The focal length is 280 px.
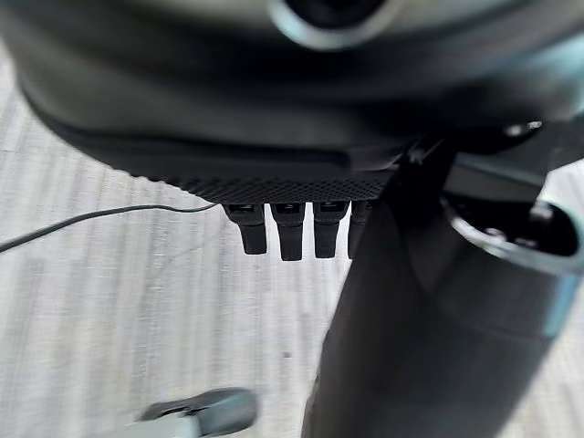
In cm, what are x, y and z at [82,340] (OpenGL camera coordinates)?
(-42.3, -21.2, -52.7)

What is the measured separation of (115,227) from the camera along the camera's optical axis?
581 mm

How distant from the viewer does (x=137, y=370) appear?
541mm

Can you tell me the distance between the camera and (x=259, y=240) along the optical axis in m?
0.165

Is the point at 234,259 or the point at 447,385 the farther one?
the point at 234,259

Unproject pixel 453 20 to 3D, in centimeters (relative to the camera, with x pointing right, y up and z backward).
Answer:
(2.1, 3.0, -3.9)

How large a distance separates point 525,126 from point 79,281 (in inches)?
27.66

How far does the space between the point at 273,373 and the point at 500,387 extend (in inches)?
24.05

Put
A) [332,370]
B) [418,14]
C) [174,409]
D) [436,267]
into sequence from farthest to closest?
1. [174,409]
2. [332,370]
3. [436,267]
4. [418,14]

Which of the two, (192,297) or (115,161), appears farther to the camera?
(192,297)

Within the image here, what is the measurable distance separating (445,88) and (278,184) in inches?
1.85

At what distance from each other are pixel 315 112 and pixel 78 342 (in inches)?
26.82

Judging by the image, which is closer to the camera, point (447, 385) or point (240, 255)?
point (447, 385)

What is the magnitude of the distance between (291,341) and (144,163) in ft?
2.015

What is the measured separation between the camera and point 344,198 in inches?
3.62

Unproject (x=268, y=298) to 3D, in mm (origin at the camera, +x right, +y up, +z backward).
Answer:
(-82, -157, -627)

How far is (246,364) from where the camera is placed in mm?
588

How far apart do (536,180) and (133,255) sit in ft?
2.185

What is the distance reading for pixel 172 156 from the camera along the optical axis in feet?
0.208

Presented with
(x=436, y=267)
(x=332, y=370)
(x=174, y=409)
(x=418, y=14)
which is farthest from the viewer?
(x=174, y=409)

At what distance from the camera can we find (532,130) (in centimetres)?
5.6

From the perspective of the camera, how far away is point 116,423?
50.8cm

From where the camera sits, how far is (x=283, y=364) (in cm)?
60.5
